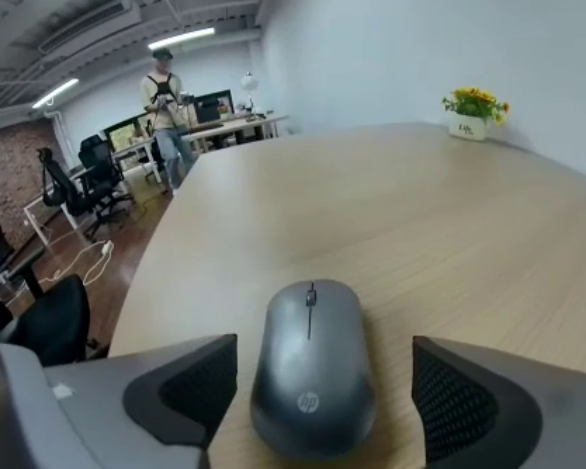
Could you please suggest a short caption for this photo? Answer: Gripper reaching for a computer mouse
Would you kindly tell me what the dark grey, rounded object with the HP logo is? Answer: A computer mouse
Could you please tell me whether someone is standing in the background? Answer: Yes, a person is standing in the background.
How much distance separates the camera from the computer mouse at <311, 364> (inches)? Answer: 3.1 inches
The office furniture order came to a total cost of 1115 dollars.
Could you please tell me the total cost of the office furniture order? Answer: 1115 dollars
